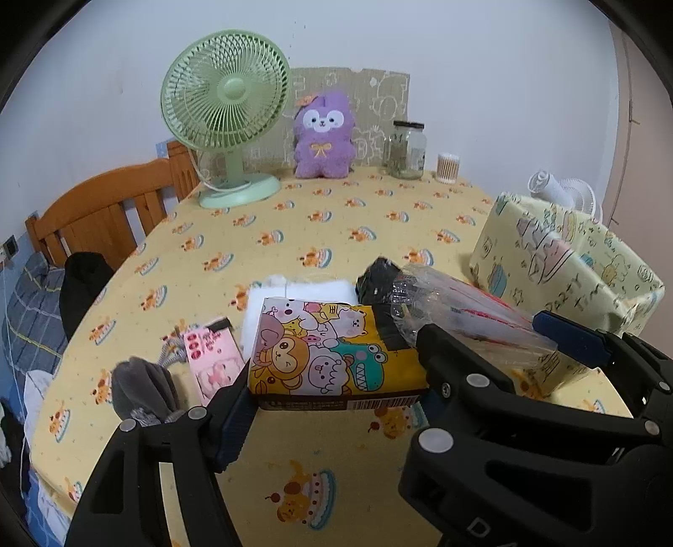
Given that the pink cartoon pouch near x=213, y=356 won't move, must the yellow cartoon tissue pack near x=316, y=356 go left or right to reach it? left
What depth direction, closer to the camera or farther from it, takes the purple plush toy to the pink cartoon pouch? closer
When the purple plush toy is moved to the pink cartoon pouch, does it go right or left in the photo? left
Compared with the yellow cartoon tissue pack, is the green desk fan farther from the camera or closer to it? farther
